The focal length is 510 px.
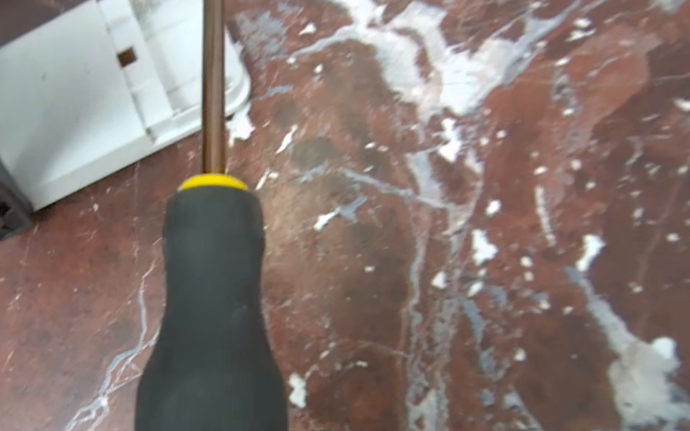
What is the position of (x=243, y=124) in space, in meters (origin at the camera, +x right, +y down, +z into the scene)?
(-0.035, -0.028, 0.169)

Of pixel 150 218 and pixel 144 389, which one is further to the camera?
pixel 150 218

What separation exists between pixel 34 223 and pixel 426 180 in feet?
0.429

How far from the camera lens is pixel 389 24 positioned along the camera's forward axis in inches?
7.08

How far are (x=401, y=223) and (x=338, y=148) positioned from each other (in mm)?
30

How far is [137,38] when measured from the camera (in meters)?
0.157

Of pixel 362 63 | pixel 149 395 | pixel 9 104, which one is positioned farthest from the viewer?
pixel 362 63

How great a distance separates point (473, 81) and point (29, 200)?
14.5 centimetres

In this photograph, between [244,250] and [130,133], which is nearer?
[244,250]

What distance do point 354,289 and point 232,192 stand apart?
81 millimetres

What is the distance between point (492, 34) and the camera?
0.596 ft

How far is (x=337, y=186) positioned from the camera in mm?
168

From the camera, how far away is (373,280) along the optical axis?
0.537 ft

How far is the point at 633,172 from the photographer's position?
6.95 inches

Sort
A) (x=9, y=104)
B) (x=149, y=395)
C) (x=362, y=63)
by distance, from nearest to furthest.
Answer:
(x=149, y=395)
(x=9, y=104)
(x=362, y=63)

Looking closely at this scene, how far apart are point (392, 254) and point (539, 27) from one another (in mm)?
82

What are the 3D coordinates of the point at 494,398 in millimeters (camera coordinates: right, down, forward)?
(39, 49, 161)

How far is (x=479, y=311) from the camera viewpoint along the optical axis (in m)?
0.165

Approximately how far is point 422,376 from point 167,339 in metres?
0.100

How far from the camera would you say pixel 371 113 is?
174mm

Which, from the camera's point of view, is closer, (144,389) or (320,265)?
(144,389)

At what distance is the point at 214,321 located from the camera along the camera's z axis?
0.078 metres

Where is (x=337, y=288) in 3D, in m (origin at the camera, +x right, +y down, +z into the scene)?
(-0.004, 0.021, 0.162)
